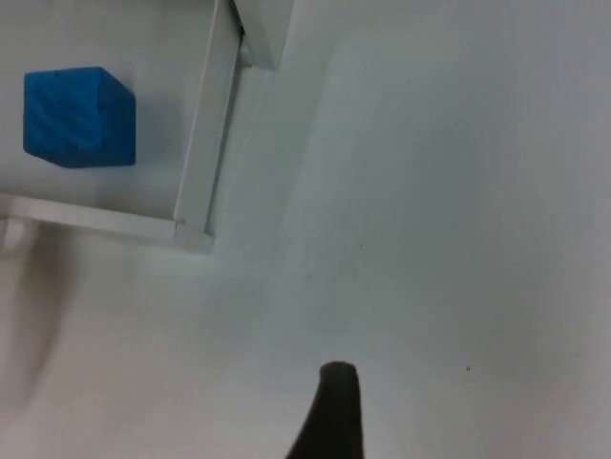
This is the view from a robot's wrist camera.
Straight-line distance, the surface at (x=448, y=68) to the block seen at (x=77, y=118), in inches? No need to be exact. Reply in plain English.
Measured in 3D, the distance from the surface at (x=448, y=68) to the block seen at (x=77, y=118) is 10 inches.
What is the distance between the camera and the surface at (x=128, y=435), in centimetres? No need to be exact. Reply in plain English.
The distance from the camera to the surface at (x=128, y=435) is 37 centimetres.
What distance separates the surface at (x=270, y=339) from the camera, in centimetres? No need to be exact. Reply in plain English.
The surface at (x=270, y=339) is at a depth of 37 centimetres.
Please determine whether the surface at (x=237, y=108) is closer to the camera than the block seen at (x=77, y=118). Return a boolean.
False
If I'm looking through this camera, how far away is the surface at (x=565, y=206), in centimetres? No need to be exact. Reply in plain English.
The estimated depth of the surface at (x=565, y=206) from the camera is 38 centimetres.
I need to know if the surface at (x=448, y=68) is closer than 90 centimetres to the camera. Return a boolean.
True
